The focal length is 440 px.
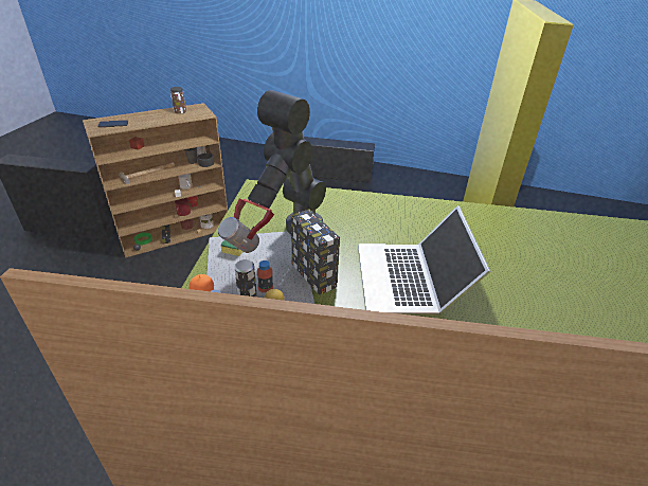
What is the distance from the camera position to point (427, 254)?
1.424m

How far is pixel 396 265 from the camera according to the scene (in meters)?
1.406

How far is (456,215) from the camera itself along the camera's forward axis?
137.9cm

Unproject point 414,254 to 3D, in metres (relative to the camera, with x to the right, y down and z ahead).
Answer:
(0.304, 0.039, 1.450)

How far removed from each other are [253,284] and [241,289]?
0.034 metres

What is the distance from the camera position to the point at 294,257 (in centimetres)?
137.5

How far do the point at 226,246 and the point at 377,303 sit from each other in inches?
20.60

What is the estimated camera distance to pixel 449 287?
4.121 feet

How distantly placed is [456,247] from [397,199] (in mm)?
488

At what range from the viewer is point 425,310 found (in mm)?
1253

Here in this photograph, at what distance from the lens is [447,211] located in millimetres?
1687

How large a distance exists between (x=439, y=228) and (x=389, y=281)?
0.261m

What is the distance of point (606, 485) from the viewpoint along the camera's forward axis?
2.668 ft

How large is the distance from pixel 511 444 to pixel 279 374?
0.432 m

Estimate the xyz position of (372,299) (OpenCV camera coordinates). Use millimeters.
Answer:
(142, 165, 1286)

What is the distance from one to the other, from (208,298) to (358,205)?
110.5cm

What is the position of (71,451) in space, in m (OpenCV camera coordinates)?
(-0.999, 0.826, 1.829)

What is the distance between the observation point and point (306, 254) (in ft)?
4.231
